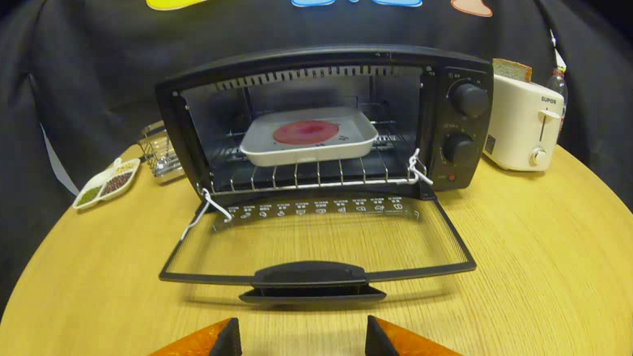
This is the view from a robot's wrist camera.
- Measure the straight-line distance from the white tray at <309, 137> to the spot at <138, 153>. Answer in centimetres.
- Approximately 52.0 cm
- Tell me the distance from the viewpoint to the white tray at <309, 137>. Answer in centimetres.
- Approximately 27.7 cm
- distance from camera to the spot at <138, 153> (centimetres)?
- Approximately 56.1 cm
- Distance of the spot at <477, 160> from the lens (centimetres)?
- Approximately 25.9 cm
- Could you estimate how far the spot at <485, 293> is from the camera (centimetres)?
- Approximately 17.8 cm
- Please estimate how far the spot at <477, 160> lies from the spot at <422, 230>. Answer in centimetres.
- Approximately 11.2 cm
